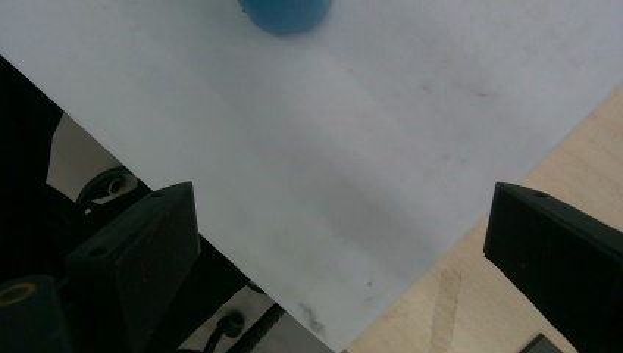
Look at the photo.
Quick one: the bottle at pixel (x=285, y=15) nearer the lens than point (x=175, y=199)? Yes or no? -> No.
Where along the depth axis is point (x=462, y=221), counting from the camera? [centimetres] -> Roughly 16.6 centimetres.
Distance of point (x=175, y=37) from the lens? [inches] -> Roughly 6.7 inches.
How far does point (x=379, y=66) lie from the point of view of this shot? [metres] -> Roughly 0.161 metres.
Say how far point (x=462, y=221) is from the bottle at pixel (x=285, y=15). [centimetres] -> Roughly 13.2 centimetres.
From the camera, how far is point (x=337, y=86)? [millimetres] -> Roughly 164 millimetres.
